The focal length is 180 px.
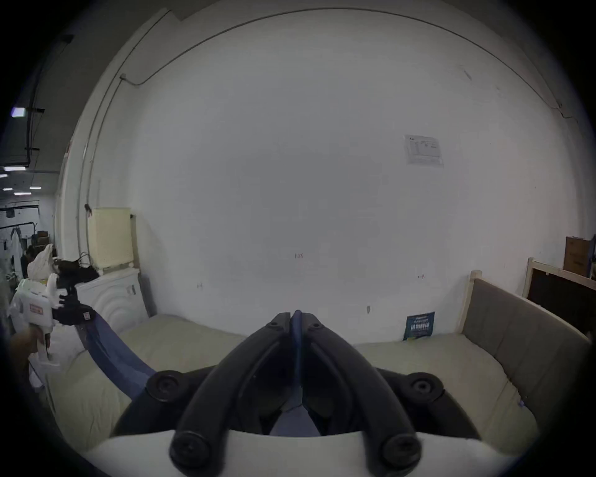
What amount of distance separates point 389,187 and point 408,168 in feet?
0.500

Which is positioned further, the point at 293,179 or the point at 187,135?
the point at 187,135

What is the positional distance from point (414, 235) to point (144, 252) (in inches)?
72.24

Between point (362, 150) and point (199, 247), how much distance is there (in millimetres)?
1025

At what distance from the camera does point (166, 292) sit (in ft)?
3.418

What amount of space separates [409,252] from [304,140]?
742 mm

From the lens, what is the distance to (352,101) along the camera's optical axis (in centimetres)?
71.7

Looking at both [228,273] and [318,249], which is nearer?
[318,249]

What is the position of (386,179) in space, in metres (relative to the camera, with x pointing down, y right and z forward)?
(-0.279, 0.409, 0.728)

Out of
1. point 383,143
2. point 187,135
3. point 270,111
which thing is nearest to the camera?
point 383,143

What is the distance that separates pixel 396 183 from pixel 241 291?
96.2cm

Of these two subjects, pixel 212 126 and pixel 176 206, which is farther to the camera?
pixel 176 206

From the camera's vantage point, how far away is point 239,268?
89.1 cm

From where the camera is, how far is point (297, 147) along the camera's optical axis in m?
0.791

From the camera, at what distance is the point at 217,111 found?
0.850 meters

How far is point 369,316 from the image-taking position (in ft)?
2.571

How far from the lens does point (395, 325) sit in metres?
0.760

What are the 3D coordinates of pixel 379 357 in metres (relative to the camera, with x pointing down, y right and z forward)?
(0.540, 0.370, 0.633)

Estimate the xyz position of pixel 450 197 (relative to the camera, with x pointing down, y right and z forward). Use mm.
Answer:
(-212, 779, 664)

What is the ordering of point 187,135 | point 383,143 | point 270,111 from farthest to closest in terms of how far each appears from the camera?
point 187,135
point 270,111
point 383,143

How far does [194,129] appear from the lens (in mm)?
889

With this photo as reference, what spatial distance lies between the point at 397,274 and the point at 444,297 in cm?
34.2

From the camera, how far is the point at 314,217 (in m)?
0.802
